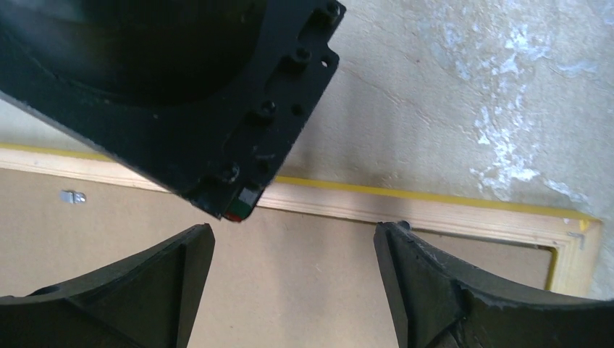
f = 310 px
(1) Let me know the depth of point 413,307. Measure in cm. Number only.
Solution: 10.5
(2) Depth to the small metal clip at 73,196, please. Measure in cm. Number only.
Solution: 23.2
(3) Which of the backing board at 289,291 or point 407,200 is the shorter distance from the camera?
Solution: point 407,200
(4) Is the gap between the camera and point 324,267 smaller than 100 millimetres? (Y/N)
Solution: N
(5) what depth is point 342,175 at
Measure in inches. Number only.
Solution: 7.2
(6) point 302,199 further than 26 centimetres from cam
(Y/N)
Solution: N
